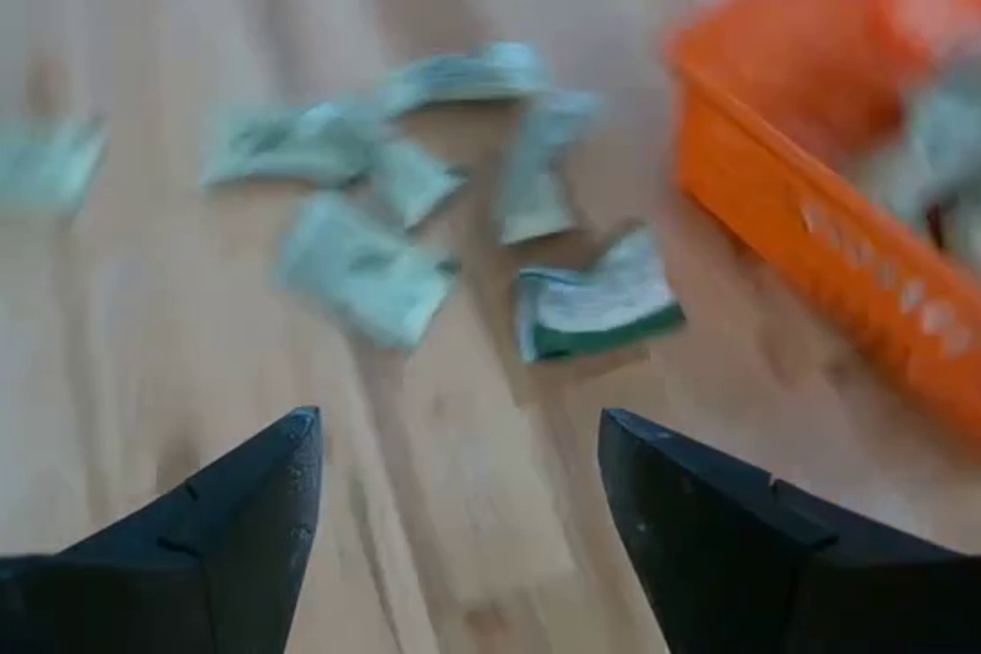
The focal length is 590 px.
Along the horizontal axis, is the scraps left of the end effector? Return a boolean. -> True
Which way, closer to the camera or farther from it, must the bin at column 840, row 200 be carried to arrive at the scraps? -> Farther.
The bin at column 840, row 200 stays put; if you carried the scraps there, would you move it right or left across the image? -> Right.
